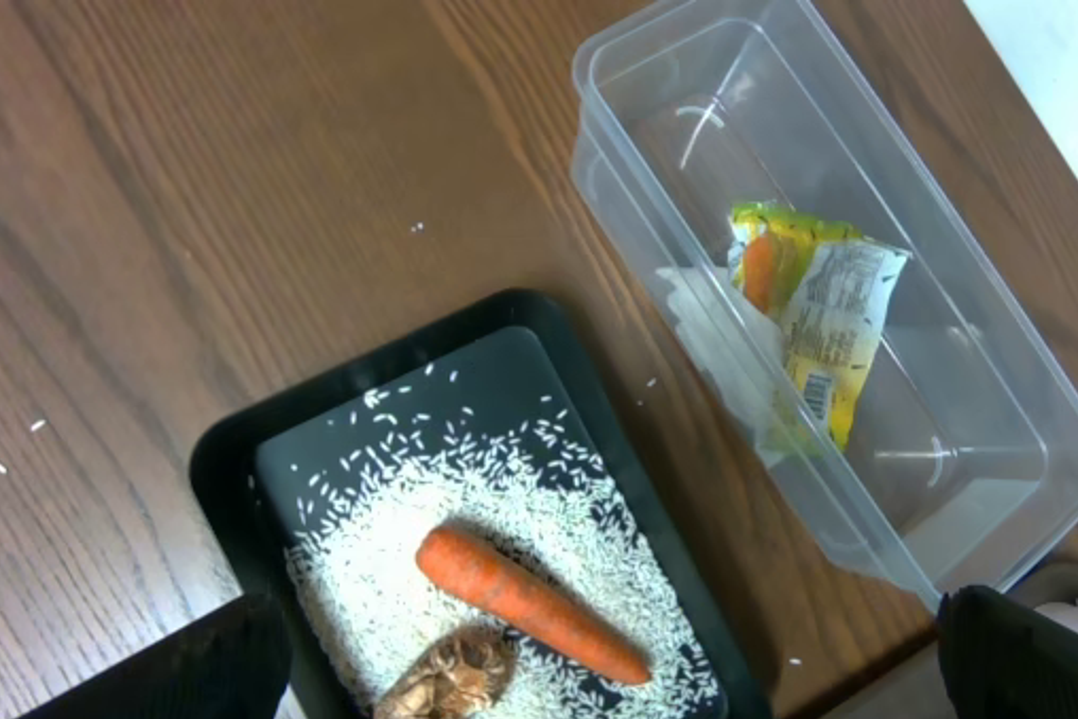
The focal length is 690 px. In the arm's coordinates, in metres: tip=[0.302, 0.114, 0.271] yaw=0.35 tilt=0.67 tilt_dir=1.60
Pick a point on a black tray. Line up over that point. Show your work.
Black tray: at (251, 527)
Going straight down, the gripper lands at: (482, 533)
Error right in the image ≈ -0.112 m
Error up in the image ≈ 0.003 m
Image right, in the arm's axes = (cos(yaw), sin(yaw)) = (cos(0.35), sin(0.35)) = (0.939, 0.343)
Image up, in the arm's axes = (-sin(yaw), cos(yaw)) = (-0.343, 0.939)
Move = error right × image right + error up × image up = -0.112 × (0.939, 0.343) + 0.003 × (-0.343, 0.939) = (-0.106, -0.036) m
Target = tip + move = (0.302, 0.114) + (-0.106, -0.036) = (0.196, 0.078) m
Distance to move = √((-0.106)² + (-0.036)²) = 0.112 m
Lined up before moving (within 0.02 m)? 0.112 ≥ 0.02, so no
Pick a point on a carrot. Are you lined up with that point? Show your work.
Carrot: at (463, 563)
Going straight down, the gripper lands at: (482, 533)
Error right in the image ≈ -0.010 m
Error up in the image ≈ -0.012 m
Image right, in the arm's axes = (cos(yaw), sin(yaw)) = (cos(0.35), sin(0.35)) = (0.939, 0.343)
Image up, in the arm's axes = (-sin(yaw), cos(yaw)) = (-0.343, 0.939)
Move = error right × image right + error up × image up = -0.010 × (0.939, 0.343) + (-0.012) × (-0.343, 0.939) = (-0.005, -0.015) m
Target = tip + move = (0.302, 0.114) + (-0.005, -0.015) = (0.297, 0.099) m
Distance to move = √((-0.005)² + (-0.015)²) = 0.016 m
Lined up (within 0.02 m)? 0.016 < 0.02, so yes
